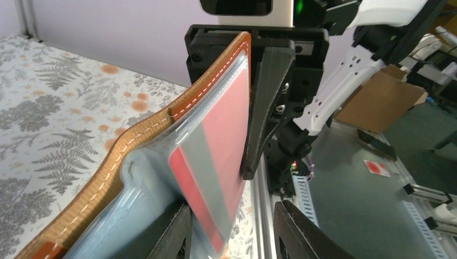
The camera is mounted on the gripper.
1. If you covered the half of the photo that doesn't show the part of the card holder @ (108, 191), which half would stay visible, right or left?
left
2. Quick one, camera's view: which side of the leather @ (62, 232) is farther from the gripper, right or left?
left
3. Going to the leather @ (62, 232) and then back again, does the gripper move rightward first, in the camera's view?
no
